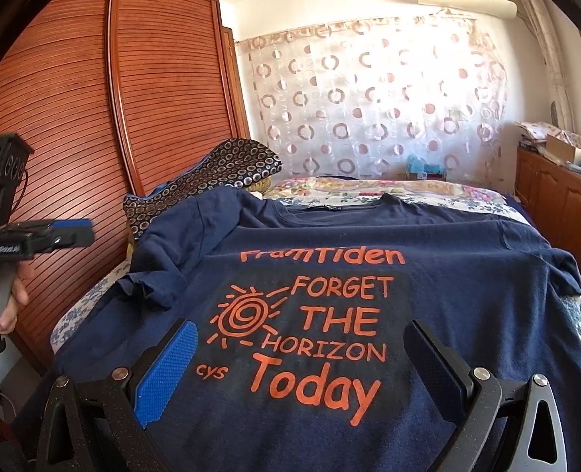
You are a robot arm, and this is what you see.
Question: what depth is the spot at pixel <110, 347> at
In cm, please. Roughly is fine.
Answer: 25 cm

Question: The spot at pixel <501, 292> vs the spot at pixel <256, 407>, which is nearer the lens?
Answer: the spot at pixel <256, 407>

Question: Find the depth of the spot at pixel <145, 87>. In cm, please. Roughly is fine.
Answer: 77 cm

Question: What's the range from the camera to the spot at pixel <231, 391> in cm? Roughly is fine.
Answer: 20 cm

Question: How far is the spot at pixel <300, 129> from me, looking through this camera in cm? Roughly is fine.
Answer: 214 cm

Question: What is the Euclidean distance between the spot at pixel <145, 87> and the spot at pixel <110, 347> in cm? Roughly is fine.
Answer: 101 cm

Question: For this image, determine the depth of the spot at pixel <457, 90>. In cm, please. Roughly is fine.
Answer: 135 cm

Question: What distance is there between the spot at pixel <231, 391> and the spot at pixel <256, 407> in cm? Roughly is fine.
Answer: 3 cm

